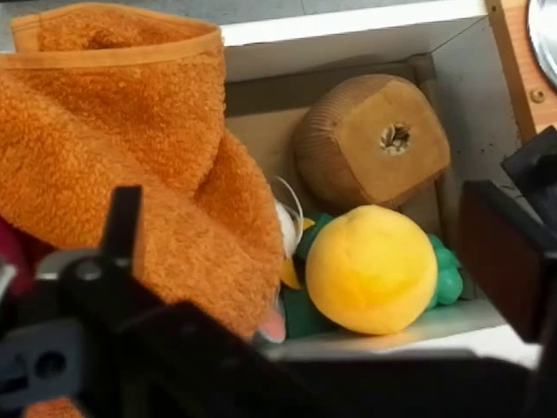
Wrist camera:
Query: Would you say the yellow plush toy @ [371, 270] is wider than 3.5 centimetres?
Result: yes
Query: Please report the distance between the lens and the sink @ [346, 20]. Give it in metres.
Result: 0.328
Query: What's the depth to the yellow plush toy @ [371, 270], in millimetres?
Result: 307
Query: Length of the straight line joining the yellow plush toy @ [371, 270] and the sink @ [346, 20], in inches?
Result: 5.0
